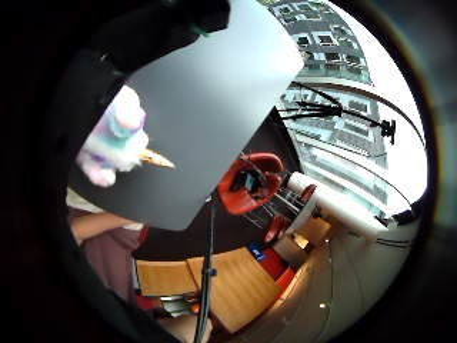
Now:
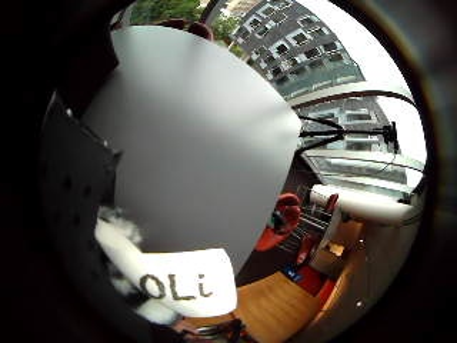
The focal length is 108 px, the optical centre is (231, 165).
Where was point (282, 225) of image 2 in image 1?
[259, 188]
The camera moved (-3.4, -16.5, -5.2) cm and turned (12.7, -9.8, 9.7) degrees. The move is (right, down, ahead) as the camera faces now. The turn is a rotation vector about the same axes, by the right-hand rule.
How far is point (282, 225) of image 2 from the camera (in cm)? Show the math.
In image 1: (259, 188)
Lens distortion: too large to triangulate
Depth by eye ≈ 68.2 cm
